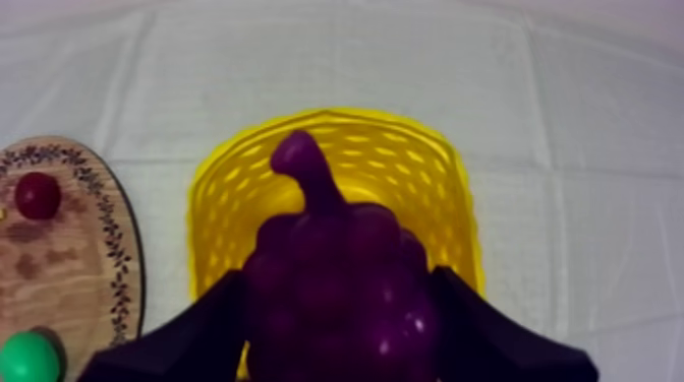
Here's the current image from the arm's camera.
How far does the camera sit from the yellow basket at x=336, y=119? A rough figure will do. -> 26 cm
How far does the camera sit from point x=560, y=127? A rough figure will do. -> 38 cm
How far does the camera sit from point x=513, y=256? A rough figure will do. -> 34 cm
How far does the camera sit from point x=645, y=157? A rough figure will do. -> 38 cm
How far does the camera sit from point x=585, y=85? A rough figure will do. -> 40 cm
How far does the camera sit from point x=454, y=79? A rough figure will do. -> 38 cm
